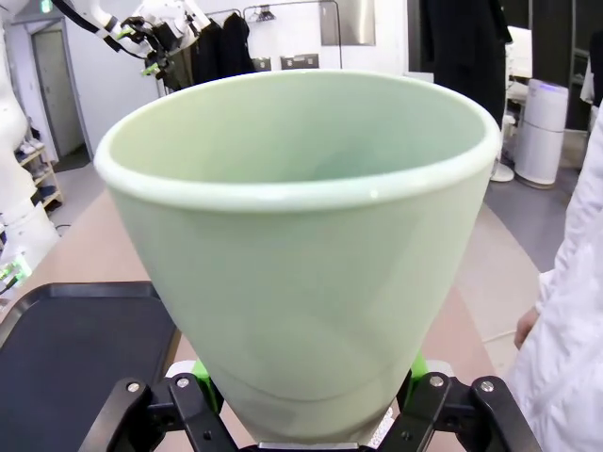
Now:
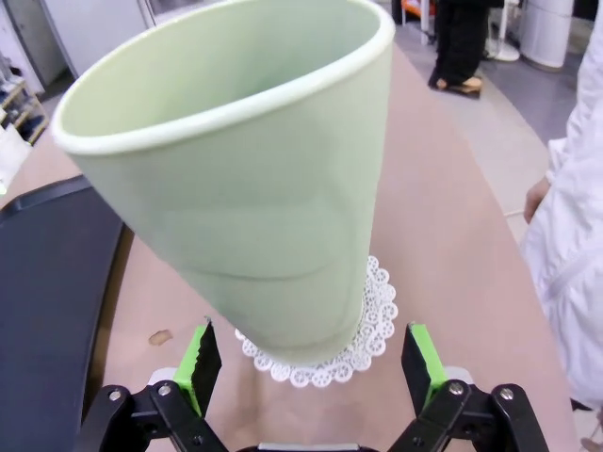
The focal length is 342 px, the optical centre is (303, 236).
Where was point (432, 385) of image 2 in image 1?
on the gripper
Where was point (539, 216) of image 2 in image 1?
[527, 344]
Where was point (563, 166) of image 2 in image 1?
[550, 297]
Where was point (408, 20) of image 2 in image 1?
hidden
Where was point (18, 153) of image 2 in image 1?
[44, 233]
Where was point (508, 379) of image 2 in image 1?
out of view
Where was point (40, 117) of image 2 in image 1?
[53, 187]
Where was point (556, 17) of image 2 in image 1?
[549, 133]
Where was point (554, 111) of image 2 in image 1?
[546, 229]
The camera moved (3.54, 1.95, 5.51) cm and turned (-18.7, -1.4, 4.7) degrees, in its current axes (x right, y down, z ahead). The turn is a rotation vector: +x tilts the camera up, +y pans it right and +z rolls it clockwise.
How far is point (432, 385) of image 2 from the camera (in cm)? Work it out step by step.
Same point in image 1: it moves with the camera, so can't triangulate
Depth by eye ≈ 9.4 cm
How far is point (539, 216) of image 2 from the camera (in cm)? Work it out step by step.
Same point in image 1: (527, 344)
Lens distortion: too large to triangulate
Depth by eye ≈ 36.8 cm
